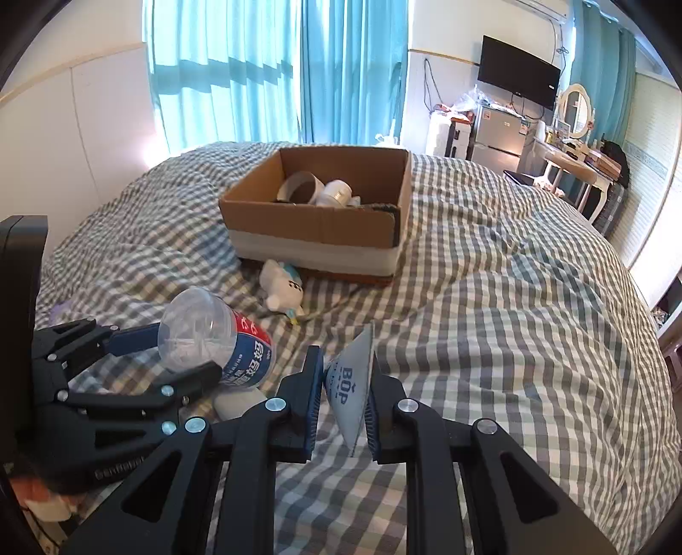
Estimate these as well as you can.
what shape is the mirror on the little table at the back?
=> oval
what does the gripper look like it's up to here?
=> it seems to be picking up and moving items on a bed.
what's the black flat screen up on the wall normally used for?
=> watching shows or videos
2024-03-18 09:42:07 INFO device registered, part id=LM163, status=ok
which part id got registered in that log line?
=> the part id in the log is LM163.
How far away does the spot at <348, 384> sit from the point where this was shot, in inches? Answer in JSON.
=> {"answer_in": 3.1}
